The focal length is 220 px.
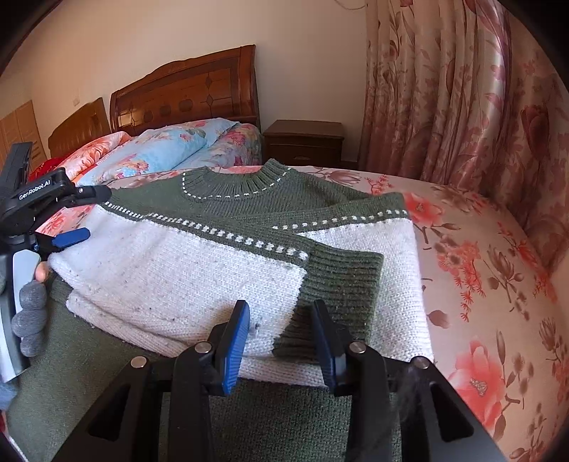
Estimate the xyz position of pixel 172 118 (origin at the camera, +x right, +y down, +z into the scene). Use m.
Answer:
(-0.828, -1.005, 1.329)

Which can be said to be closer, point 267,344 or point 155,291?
point 267,344

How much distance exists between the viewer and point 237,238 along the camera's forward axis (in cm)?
16.7

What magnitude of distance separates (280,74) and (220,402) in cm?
163.3

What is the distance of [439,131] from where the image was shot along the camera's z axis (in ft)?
1.10

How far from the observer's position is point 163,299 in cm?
13.3

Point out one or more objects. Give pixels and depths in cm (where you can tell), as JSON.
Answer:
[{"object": "wooden headboard", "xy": [192, 92], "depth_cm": 120.3}, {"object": "floral bedspread", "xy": [480, 284]}, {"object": "nightstand", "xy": [306, 142], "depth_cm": 115.0}]

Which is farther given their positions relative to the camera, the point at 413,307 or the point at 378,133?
the point at 378,133

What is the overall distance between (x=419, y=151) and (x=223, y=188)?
55.1 cm

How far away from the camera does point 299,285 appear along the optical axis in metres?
0.13

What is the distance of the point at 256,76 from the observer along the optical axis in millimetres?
1173

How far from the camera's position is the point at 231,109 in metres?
1.27

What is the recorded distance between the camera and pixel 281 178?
0.24 metres

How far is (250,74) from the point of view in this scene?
109.7cm

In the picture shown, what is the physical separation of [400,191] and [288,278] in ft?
0.71

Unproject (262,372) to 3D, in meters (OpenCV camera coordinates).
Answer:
(-0.009, 0.068, 0.106)

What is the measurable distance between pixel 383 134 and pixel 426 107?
0.48 m
